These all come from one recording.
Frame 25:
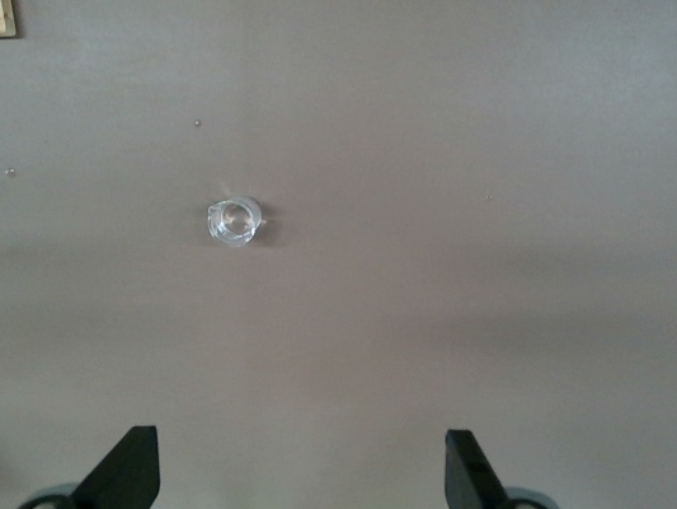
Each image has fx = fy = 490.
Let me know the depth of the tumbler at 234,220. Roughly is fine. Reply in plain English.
Around 557 mm.
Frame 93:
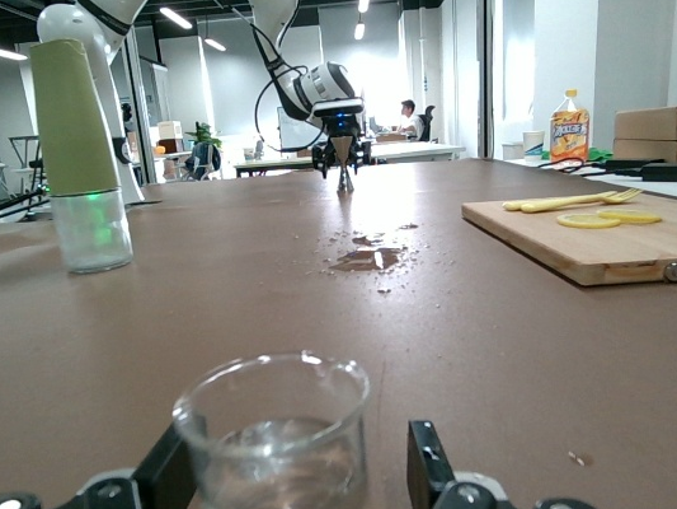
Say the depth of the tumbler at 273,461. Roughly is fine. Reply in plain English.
It's 162 mm away.
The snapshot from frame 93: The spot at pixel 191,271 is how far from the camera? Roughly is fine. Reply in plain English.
Roughly 497 mm from the viewpoint.
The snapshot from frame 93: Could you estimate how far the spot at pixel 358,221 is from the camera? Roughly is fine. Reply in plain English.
About 693 mm from the camera.
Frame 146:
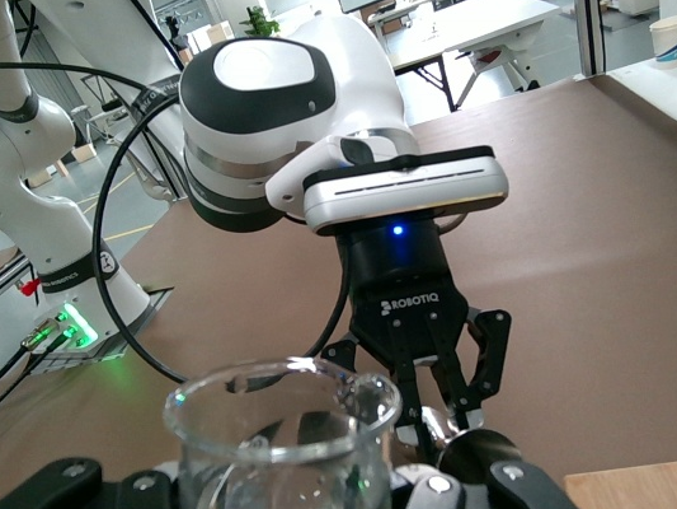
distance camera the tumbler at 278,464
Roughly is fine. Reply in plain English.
Roughly 101 mm.
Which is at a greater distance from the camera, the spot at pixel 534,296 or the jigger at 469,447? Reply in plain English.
The spot at pixel 534,296, it's more distant.
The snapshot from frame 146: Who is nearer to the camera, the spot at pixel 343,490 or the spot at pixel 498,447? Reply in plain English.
Looks like the spot at pixel 343,490.
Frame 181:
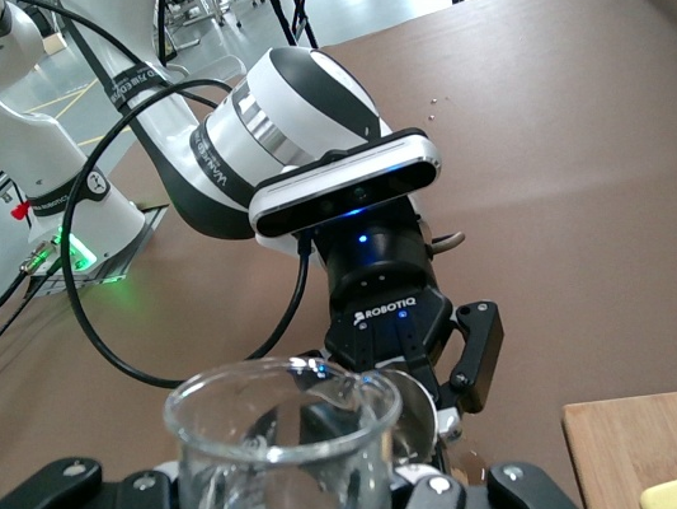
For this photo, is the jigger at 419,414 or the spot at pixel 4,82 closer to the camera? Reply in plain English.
The nearer one is the jigger at 419,414.
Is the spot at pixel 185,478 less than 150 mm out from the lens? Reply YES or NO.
YES
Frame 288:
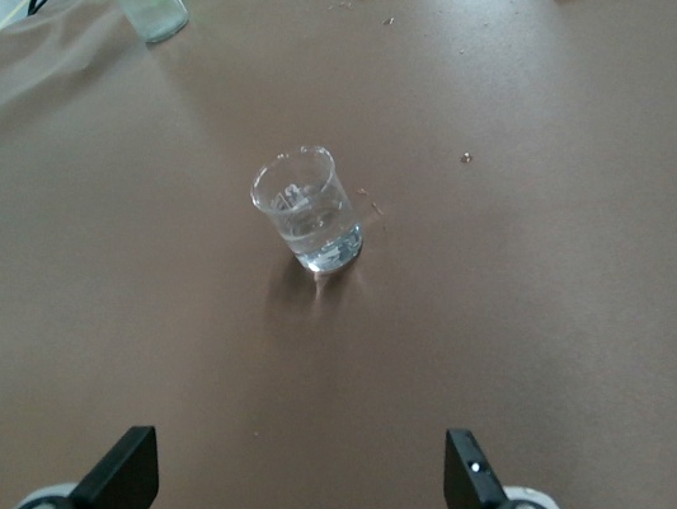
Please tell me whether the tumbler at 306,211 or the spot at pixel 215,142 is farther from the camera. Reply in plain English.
The spot at pixel 215,142 is further.
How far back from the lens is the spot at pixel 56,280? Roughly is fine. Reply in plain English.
Looks like 389 mm.
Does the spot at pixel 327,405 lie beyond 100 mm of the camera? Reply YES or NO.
YES
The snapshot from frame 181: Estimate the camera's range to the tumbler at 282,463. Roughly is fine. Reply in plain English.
It's about 105 mm away.
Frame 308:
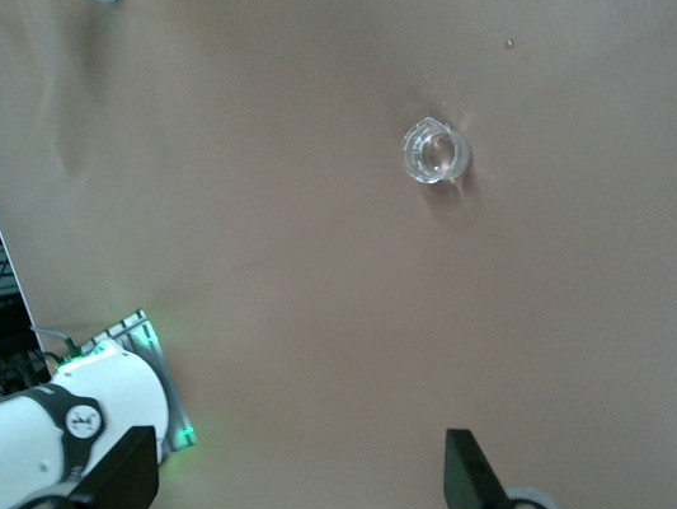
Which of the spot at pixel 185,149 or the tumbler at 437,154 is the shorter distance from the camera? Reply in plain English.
Going with the tumbler at 437,154.
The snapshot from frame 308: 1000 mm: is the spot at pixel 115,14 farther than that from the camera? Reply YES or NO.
NO
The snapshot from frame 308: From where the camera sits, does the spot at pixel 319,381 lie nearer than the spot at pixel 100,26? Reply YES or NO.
YES
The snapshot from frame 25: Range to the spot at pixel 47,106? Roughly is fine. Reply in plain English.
That's 537 mm.
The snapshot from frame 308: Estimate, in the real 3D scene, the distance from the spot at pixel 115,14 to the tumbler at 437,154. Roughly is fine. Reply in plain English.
Approximately 484 mm.
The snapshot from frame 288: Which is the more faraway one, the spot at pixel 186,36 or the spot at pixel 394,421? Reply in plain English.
I think the spot at pixel 186,36.
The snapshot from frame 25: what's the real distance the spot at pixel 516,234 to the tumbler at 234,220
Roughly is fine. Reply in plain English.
That's roughly 325 mm.
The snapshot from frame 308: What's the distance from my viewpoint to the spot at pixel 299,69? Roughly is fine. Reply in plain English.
Maybe 522 mm.
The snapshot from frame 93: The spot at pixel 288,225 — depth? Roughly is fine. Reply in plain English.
711 mm, roughly.
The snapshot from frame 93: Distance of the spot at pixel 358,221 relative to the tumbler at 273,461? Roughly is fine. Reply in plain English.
About 546 mm, straight-line.
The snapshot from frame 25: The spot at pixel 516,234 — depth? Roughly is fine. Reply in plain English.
About 571 mm.
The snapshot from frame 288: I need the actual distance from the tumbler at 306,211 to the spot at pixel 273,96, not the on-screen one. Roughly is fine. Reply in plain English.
About 222 mm apart.
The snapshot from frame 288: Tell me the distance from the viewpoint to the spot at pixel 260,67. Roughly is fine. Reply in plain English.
Looks like 500 mm.
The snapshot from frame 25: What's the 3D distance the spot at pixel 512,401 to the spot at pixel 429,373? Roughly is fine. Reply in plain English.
Approximately 115 mm.
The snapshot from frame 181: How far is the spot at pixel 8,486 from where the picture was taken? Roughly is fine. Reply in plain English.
The depth is 547 mm.
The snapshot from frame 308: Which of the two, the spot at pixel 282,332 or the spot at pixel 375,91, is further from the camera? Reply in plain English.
The spot at pixel 282,332, by depth.
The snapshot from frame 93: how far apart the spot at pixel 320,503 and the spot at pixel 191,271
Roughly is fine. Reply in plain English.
Approximately 367 mm.
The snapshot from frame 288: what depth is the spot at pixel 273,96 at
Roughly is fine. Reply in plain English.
Around 455 mm.
